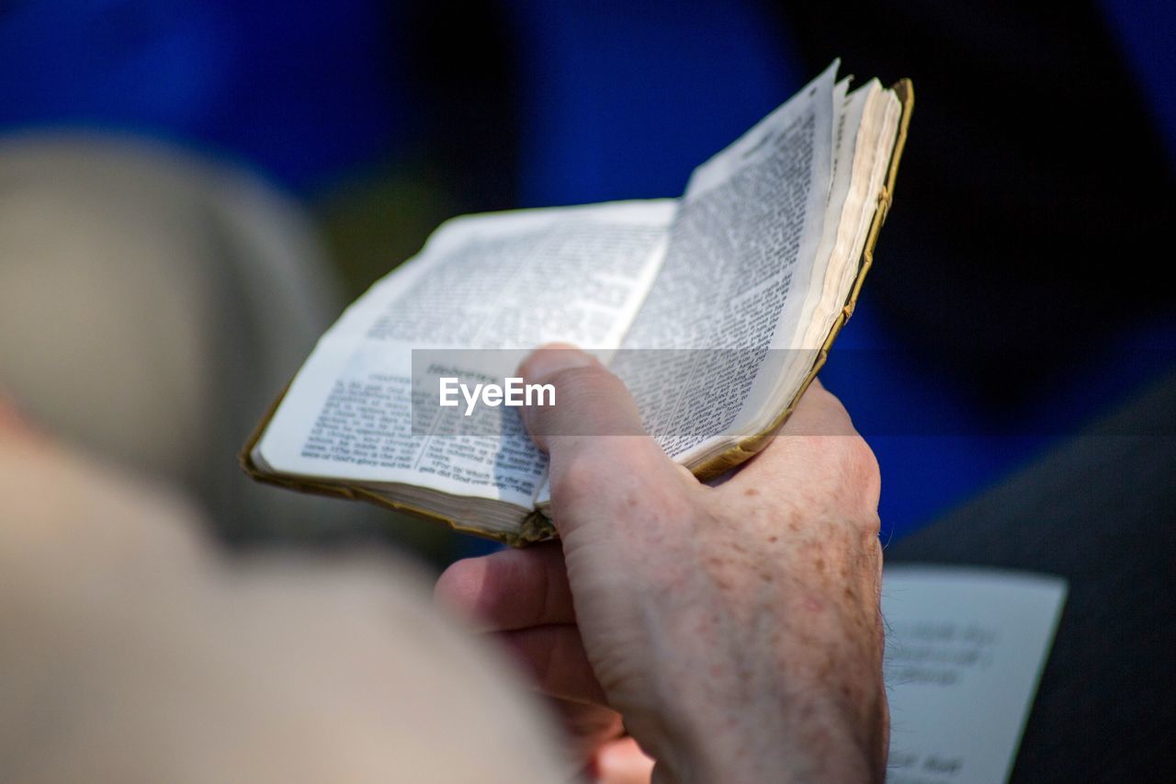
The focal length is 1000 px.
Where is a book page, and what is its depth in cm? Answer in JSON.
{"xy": [463, 313], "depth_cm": 26.1}
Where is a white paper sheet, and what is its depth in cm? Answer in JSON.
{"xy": [962, 667], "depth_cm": 28.2}
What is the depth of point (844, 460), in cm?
21.3
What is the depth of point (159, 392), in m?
0.297
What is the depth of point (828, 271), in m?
0.203
